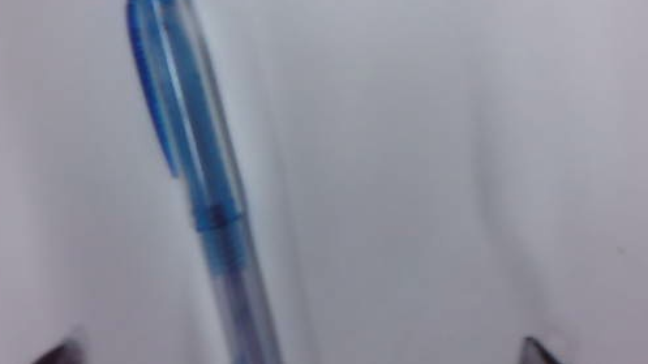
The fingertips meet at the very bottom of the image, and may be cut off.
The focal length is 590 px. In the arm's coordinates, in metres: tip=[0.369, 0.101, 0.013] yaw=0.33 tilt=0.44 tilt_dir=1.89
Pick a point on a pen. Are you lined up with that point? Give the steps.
Pen: at (185, 108)
Spot straight below the gripper: (309, 238)
Offset right in the image ≈ -0.031 m
Offset up in the image ≈ 0.033 m
Image right, in the arm's axes = (cos(yaw), sin(yaw)) = (cos(0.33), sin(0.33)) = (0.946, 0.324)
Image up, in the arm's axes = (-sin(yaw), cos(yaw)) = (-0.324, 0.946)
Move = offset right · image right + offset up · image up = -0.031 · (0.946, 0.324) + 0.033 · (-0.324, 0.946) = (-0.040, 0.021) m
New position = tip + move = (0.369, 0.101) + (-0.040, 0.021) = (0.329, 0.122) m
Distance to move = √((-0.040)² + 0.021²) = 0.045 m
Lined up (within 0.02 m)? 0.045 ≥ 0.02, so no
